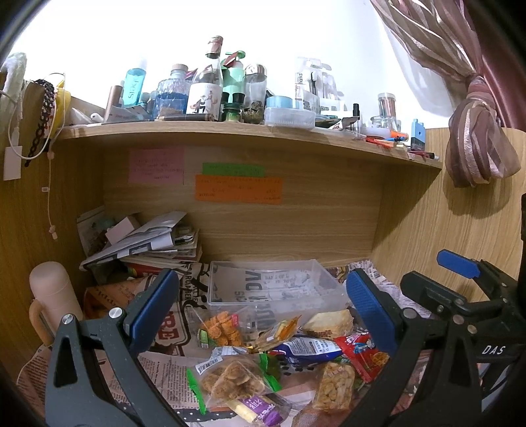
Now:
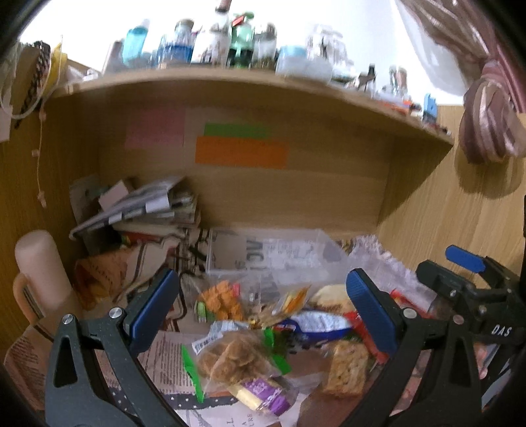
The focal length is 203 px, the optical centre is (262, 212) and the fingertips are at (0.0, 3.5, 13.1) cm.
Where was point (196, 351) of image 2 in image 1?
[199, 372]
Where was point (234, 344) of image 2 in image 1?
[232, 366]
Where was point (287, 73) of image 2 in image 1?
[274, 124]
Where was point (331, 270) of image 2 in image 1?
[326, 297]
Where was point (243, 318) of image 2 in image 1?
[242, 343]
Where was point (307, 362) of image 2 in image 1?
[299, 382]
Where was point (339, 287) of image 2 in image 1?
[331, 314]
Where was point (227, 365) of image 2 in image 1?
[226, 384]
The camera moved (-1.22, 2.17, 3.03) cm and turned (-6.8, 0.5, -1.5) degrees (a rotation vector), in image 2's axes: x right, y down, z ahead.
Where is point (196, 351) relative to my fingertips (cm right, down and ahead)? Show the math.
Same point in image 1: (199, 372)
Lens distortion: too large to triangulate
Estimated depth ≈ 15.8 cm
Right of the camera ≈ -6.6 cm
Down from the camera ≈ 13.8 cm
From the fingertips = (right, down, depth) - fingertips = (-6.6, 13.8, 15.8) - (0.0, 3.5, 13.1) = (-6.6, 10.3, 2.7) cm
Between the fingers? no
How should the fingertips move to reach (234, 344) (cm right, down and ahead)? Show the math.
Same point in image 1: (232, 366)
Lens distortion: too large to triangulate
Estimated depth ≈ 16.2 cm
Right of the camera ≈ -2.7 cm
Down from the camera ≈ 12.7 cm
From the fingertips = (right, down, depth) - fingertips = (-2.7, 12.7, 16.2) - (0.0, 3.5, 13.1) = (-2.7, 9.2, 3.1) cm
Between the fingers? no
